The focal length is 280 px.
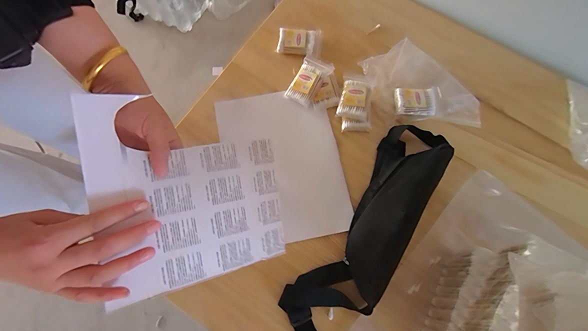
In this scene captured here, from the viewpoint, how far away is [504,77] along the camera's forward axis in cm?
57.4

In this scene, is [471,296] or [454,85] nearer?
[471,296]

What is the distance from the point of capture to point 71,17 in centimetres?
29.3

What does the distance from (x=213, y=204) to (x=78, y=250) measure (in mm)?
133

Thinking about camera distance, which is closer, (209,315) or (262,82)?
(209,315)

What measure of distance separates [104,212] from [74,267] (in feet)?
0.17

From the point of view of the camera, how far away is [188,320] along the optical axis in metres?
0.95

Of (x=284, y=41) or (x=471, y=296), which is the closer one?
(x=471, y=296)

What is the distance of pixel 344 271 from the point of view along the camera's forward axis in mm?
474

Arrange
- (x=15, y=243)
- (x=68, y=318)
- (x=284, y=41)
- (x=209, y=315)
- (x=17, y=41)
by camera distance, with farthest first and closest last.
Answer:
(x=68, y=318) > (x=284, y=41) > (x=209, y=315) > (x=17, y=41) > (x=15, y=243)

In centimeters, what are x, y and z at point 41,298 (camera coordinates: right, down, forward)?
(-82.8, 43.6, 93.3)

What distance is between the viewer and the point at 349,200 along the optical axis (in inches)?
20.57

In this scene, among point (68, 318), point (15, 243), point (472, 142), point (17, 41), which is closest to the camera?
point (15, 243)

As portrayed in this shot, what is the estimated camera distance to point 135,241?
28.7cm

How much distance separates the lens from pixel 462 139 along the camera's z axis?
0.55 m

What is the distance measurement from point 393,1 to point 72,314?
131.4cm

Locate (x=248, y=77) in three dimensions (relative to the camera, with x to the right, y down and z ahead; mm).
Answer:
(-96, -186, 600)

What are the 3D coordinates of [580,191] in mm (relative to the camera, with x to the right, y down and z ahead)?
(516, 47, 511)

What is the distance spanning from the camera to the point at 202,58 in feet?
4.17

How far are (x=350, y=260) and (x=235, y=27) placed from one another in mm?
1263

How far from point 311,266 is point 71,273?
0.34 m

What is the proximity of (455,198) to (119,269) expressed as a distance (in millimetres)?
521

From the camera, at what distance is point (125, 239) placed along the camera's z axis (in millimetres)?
279
